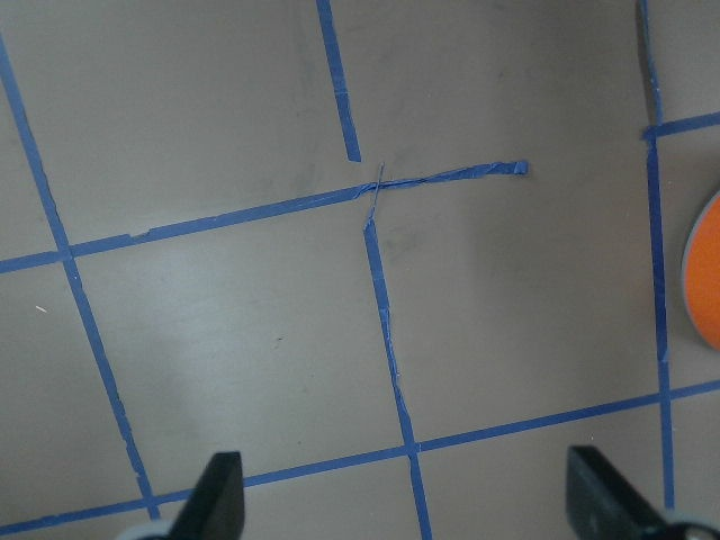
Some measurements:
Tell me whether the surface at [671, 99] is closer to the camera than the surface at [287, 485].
Yes
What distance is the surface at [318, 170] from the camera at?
The image puts the surface at [318, 170] at a depth of 0.415 metres.
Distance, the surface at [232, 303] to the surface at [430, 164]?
A string stretched from the surface at [232, 303] to the surface at [430, 164] would measure 0.199 metres.
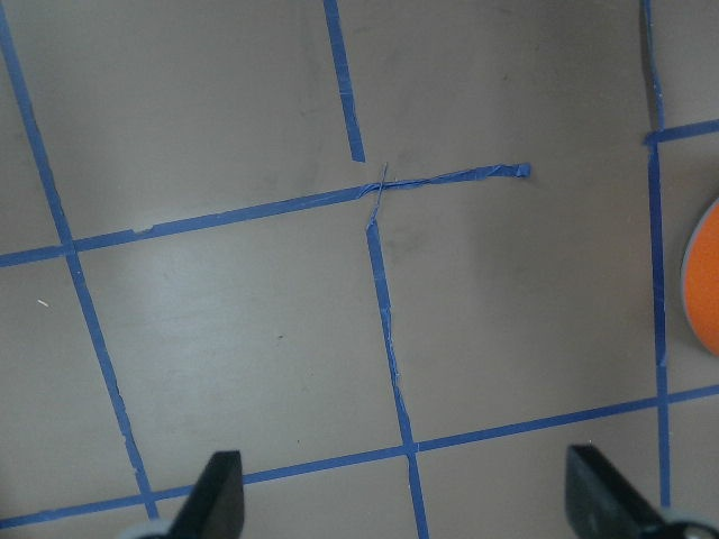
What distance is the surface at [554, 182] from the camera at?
The image puts the surface at [554, 182] at a depth of 0.426 metres.
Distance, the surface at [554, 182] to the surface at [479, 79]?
A string stretched from the surface at [554, 182] to the surface at [479, 79] would measure 0.103 metres.
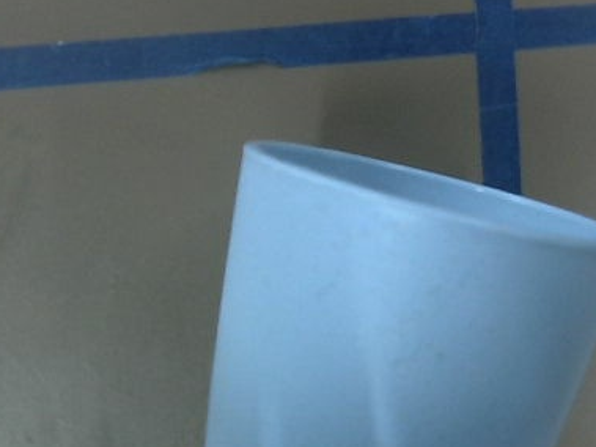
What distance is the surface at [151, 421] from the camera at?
The image puts the surface at [151, 421] at a depth of 0.195 metres.
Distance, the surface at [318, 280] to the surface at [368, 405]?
A string stretched from the surface at [318, 280] to the surface at [368, 405] would measure 0.023 metres.
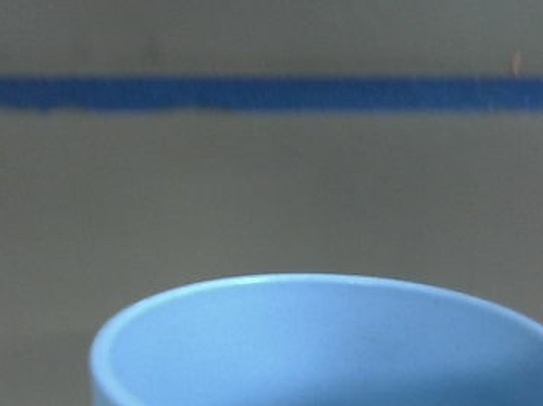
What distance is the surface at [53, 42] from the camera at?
The image puts the surface at [53, 42] at a depth of 0.198 metres.
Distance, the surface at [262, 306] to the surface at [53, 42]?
A string stretched from the surface at [262, 306] to the surface at [53, 42] would measure 0.100 metres.
